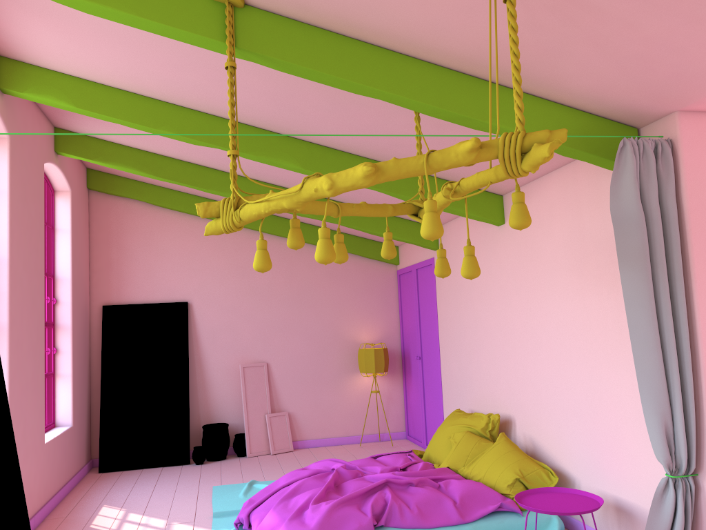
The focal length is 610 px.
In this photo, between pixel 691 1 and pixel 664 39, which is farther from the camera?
pixel 664 39

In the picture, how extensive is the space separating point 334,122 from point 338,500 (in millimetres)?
2978

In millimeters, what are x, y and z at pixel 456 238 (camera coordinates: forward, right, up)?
(7149, 1213, 393)

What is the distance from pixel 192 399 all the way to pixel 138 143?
3746mm

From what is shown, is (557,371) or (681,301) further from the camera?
(557,371)

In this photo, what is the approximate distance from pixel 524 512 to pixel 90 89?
5.01 meters

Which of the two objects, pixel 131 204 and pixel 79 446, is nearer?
pixel 79 446

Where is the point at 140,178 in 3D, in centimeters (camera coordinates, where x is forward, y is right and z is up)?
(851, -295, 130)

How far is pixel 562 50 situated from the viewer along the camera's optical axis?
3333mm

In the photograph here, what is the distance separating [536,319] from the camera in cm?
541

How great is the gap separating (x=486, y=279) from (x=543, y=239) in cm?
121

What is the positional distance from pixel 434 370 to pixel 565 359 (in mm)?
3194

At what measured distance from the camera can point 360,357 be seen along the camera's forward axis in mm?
8951

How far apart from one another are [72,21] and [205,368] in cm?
551

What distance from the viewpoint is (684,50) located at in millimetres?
3108

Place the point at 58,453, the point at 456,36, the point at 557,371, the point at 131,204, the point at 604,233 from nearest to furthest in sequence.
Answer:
the point at 456,36 < the point at 604,233 < the point at 557,371 < the point at 58,453 < the point at 131,204

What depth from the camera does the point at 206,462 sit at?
8314 millimetres

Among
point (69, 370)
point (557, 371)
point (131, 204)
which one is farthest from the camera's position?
point (131, 204)

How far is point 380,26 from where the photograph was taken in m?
3.48

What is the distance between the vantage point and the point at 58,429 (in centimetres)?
711

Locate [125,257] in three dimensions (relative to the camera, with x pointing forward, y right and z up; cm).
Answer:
(868, -324, 20)

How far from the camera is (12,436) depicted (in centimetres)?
403

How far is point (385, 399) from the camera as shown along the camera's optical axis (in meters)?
9.29
